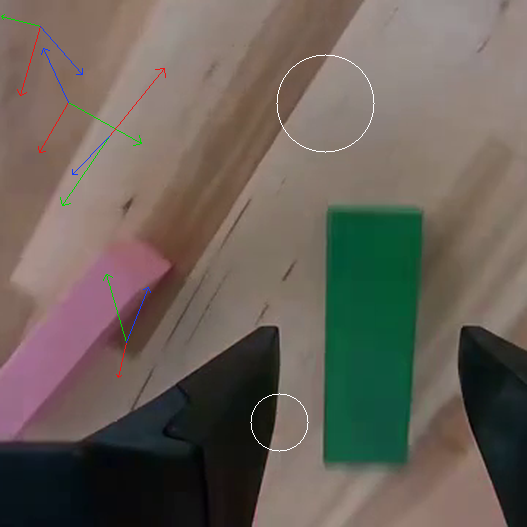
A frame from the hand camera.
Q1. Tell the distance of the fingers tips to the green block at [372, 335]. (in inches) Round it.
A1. approx. 1 inch

